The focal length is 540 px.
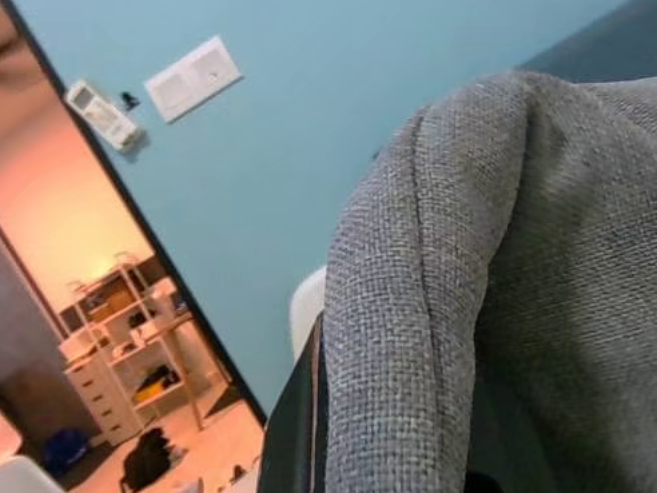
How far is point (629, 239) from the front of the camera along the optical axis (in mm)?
90

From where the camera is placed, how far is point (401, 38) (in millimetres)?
877

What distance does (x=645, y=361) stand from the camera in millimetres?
83

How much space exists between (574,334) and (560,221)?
19mm

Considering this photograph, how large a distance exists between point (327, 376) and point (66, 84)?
101.4cm

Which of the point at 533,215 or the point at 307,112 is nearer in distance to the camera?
the point at 533,215

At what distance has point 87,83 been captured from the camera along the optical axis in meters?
0.92

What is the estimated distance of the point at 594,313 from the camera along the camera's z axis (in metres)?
0.09

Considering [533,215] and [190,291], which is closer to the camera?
[533,215]

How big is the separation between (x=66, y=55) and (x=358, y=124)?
1.677 ft

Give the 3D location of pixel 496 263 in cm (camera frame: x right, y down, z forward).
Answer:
(2.9, 0.3, 9.4)

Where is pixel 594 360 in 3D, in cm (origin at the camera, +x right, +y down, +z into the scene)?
(4.2, 1.8, 8.6)

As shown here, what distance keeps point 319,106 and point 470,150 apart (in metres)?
0.85

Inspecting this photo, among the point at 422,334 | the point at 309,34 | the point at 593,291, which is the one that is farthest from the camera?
the point at 309,34

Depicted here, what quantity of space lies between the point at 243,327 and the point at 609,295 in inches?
36.59

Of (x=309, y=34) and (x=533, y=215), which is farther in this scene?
(x=309, y=34)

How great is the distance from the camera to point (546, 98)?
0.330 ft

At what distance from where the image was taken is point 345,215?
0.09 m

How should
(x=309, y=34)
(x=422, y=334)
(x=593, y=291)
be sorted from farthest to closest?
(x=309, y=34), (x=593, y=291), (x=422, y=334)

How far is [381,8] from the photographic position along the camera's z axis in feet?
2.85

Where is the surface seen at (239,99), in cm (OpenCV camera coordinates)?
(-14.9, -24.6, 90.8)

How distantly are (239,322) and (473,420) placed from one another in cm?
94.0

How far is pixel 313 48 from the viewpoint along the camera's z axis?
88.6 cm
